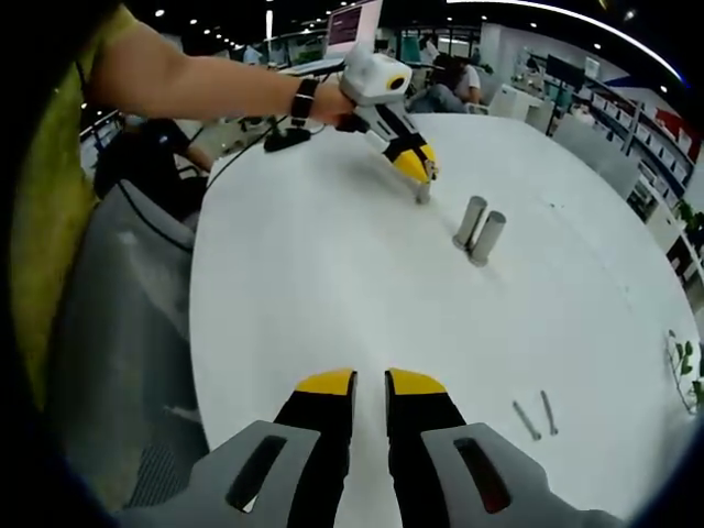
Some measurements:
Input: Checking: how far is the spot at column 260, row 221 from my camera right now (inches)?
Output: 11.7 inches
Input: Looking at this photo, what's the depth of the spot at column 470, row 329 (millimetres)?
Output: 197 millimetres
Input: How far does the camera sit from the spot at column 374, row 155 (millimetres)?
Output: 399 millimetres
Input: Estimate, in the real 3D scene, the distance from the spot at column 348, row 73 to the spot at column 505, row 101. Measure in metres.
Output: 3.319 metres
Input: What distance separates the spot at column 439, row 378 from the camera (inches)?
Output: 6.8 inches
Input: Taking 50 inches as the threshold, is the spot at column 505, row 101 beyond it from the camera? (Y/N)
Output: Y
